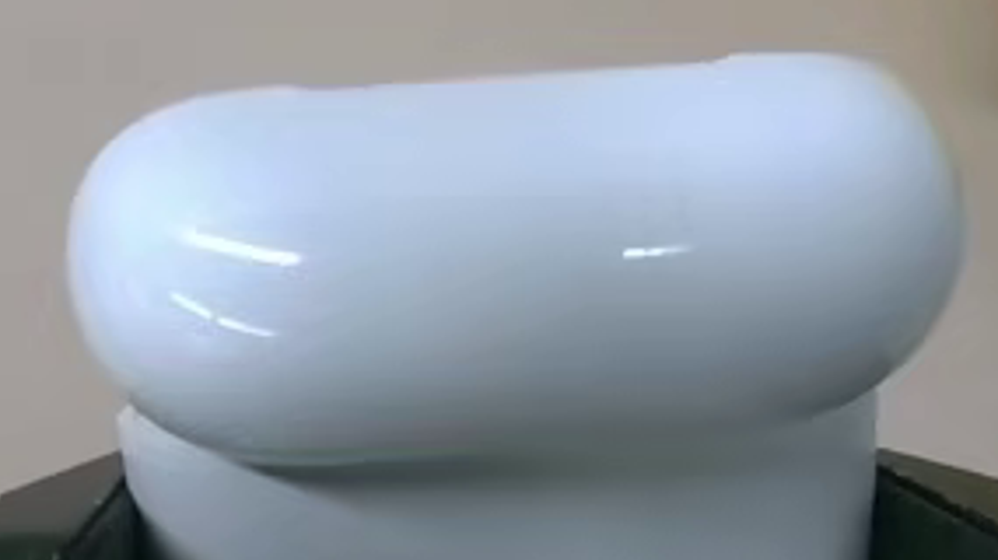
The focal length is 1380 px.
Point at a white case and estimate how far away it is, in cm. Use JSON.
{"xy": [513, 421], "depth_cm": 7.7}
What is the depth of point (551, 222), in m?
0.07
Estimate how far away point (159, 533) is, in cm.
8.7
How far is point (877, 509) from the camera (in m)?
0.09
